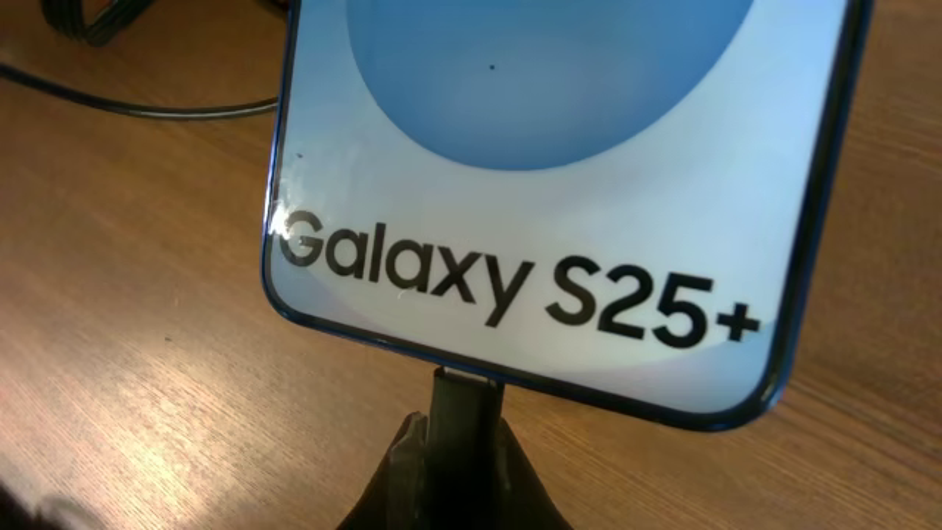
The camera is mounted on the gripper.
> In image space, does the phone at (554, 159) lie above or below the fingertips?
above
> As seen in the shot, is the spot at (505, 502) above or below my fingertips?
below
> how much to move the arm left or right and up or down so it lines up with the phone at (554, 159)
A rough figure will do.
right 1 cm; up 6 cm
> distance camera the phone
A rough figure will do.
6 cm
